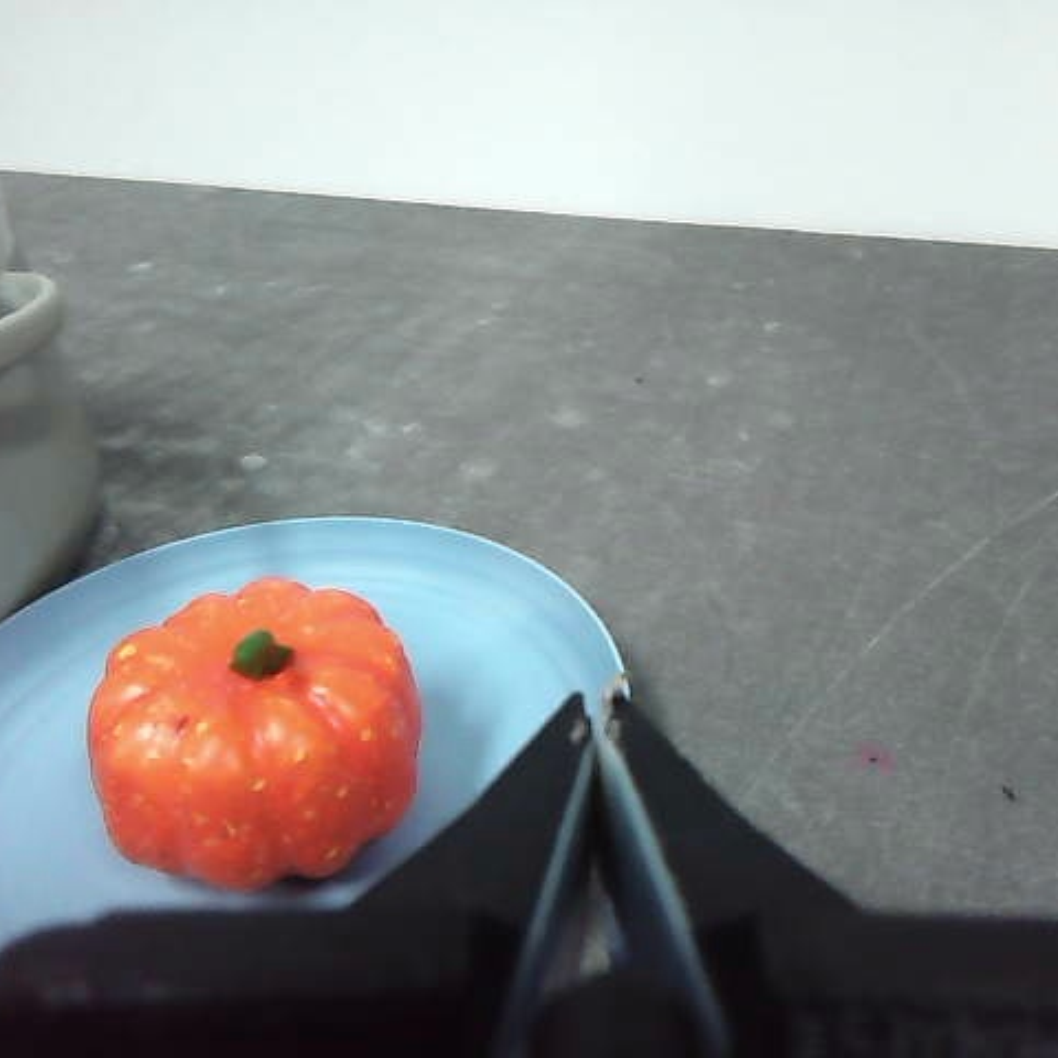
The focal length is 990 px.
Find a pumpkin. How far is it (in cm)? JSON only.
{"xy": [254, 717], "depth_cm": 22.9}
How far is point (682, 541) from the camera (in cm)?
39.1
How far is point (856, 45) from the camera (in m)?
0.665
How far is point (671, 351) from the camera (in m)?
0.550
